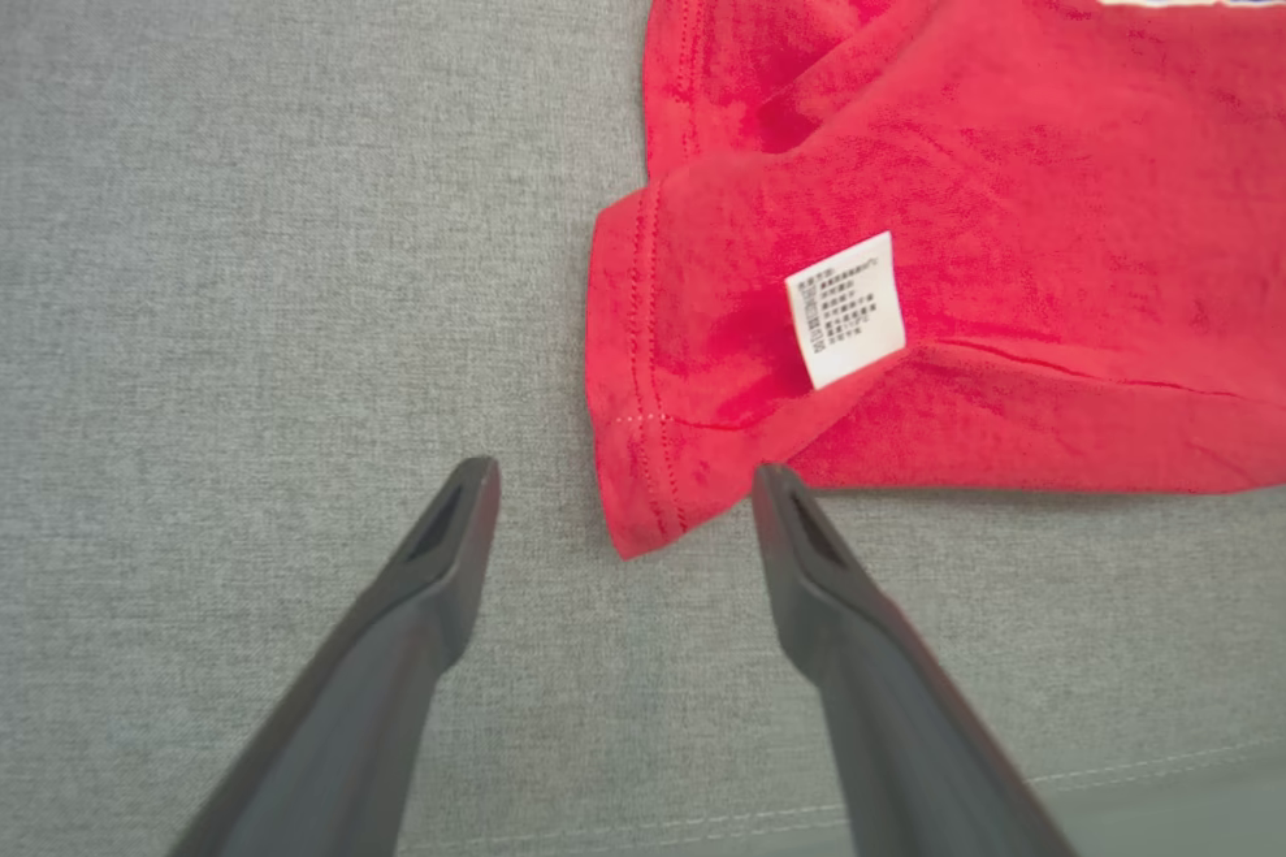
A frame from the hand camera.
More than 1.4 centimeters wide: is that true of the white care label?
yep
Which one is closer up, the white care label or the red garment @ [1146, 199]?
white care label
How much distance separates the camera from the grey cushion? In centimeters, please. Number only.
17
